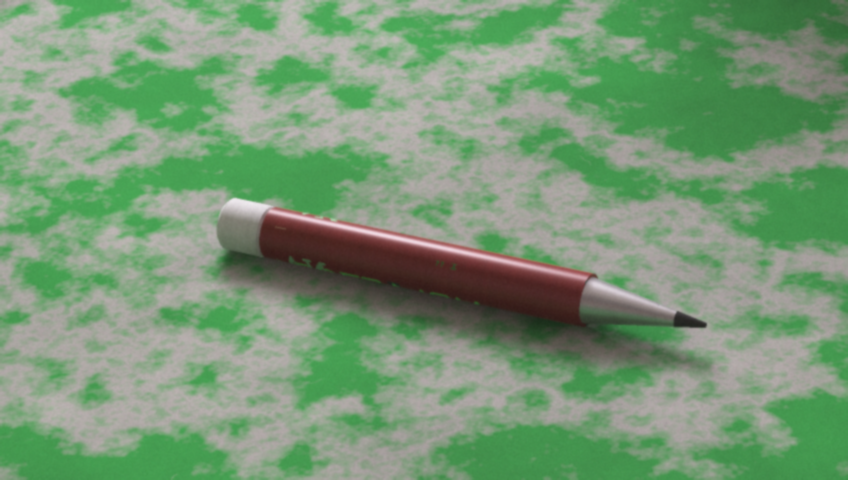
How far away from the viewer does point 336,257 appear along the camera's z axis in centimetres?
63.6

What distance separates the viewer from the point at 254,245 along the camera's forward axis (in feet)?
2.120

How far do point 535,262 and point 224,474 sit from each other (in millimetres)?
100

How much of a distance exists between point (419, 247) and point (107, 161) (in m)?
0.117

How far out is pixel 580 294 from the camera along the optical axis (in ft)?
1.997

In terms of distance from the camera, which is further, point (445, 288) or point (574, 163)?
point (574, 163)

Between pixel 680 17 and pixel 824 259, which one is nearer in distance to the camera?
pixel 824 259

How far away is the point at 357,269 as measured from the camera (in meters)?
0.634

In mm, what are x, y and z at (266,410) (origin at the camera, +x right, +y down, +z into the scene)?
(-38, 41, 594)

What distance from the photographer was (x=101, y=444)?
585 mm

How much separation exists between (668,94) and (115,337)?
188 millimetres

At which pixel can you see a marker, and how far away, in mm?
(438,268), 624 mm

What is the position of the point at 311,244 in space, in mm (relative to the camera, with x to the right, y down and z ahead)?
(-29, 1, 638)

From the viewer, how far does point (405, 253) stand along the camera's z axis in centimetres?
62.8

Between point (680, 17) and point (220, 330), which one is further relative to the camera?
point (680, 17)

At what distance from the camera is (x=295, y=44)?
0.758 m

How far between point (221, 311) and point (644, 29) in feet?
0.621

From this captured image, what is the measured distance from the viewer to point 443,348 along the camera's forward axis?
2.009 ft
